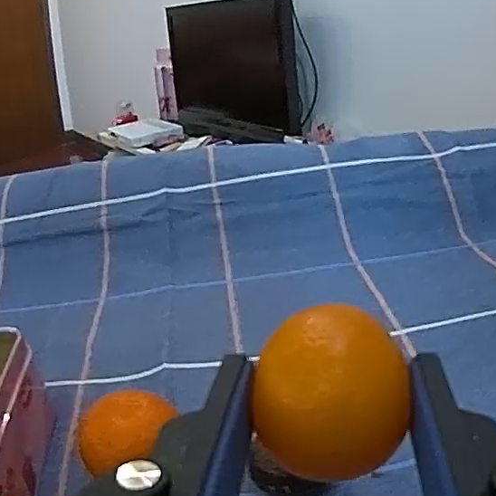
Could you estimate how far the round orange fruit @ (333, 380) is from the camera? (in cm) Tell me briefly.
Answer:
The camera is 10.4 centimetres from the round orange fruit @ (333, 380).
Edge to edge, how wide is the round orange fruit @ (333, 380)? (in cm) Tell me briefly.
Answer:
Close to 3.2 centimetres.
